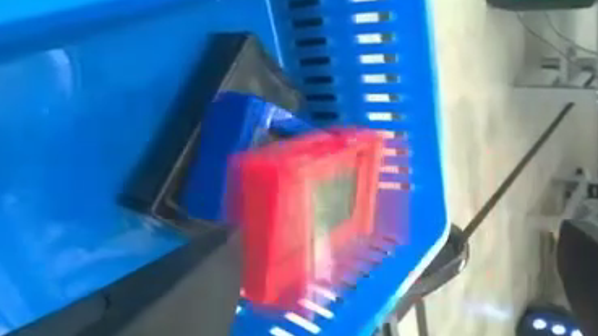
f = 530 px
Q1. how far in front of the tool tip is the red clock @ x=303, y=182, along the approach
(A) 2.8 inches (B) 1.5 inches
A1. B

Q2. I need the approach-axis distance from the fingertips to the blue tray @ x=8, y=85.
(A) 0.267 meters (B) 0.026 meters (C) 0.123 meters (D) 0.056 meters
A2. B

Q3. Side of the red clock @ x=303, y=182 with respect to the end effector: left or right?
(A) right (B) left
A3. B

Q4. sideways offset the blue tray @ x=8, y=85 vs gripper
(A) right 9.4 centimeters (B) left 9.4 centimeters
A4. B

